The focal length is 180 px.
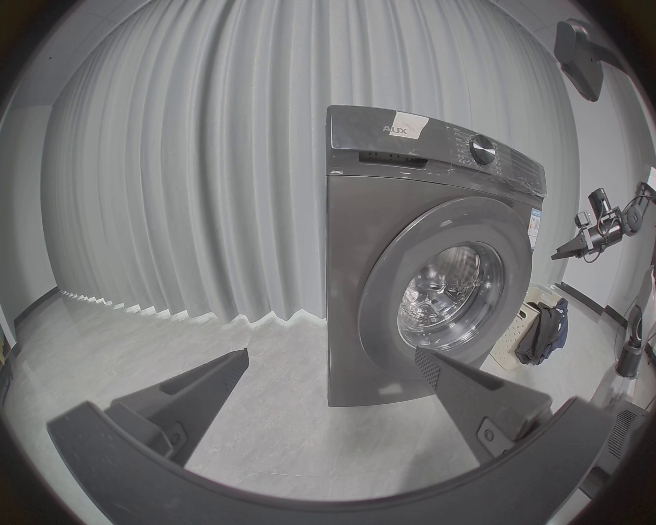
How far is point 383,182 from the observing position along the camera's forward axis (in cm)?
27.3

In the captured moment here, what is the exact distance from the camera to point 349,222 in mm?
301

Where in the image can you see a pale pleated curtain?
(170, 172)

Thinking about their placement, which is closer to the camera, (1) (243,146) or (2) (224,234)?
(1) (243,146)

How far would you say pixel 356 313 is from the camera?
0.363 metres

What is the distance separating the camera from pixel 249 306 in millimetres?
932

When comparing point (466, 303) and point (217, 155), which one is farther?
point (217, 155)

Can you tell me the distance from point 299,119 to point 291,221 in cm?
47.4

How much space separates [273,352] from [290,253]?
0.495 meters

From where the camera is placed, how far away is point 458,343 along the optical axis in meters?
0.394

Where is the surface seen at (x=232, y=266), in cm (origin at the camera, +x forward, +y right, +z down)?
(86.4, -49.6, 2.3)

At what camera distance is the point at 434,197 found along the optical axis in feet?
0.917

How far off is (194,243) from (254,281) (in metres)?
0.389

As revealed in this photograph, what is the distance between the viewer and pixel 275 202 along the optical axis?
30.38 inches

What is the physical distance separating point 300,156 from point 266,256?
0.501 meters

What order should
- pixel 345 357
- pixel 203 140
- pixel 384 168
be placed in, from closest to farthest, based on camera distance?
pixel 384 168, pixel 345 357, pixel 203 140

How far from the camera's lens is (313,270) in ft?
2.926

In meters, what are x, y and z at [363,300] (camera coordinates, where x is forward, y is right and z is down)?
(0.317, 0.065, 0.070)
